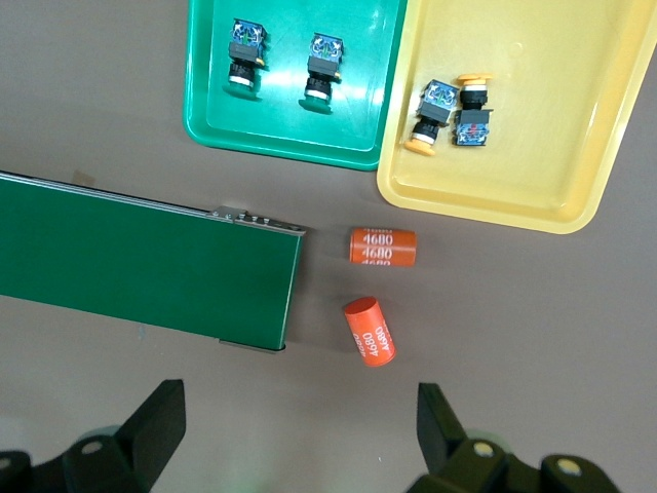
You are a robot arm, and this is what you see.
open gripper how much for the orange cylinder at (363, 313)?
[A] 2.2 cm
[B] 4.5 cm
[B]
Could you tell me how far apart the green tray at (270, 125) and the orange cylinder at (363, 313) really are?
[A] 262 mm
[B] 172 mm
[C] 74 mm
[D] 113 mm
[A]
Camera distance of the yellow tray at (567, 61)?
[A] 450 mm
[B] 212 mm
[A]
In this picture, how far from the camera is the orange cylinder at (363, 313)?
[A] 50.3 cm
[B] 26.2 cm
[A]
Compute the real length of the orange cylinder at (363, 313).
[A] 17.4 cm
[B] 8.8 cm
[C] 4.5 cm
[B]
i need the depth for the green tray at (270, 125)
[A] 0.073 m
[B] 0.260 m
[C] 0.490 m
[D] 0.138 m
[C]
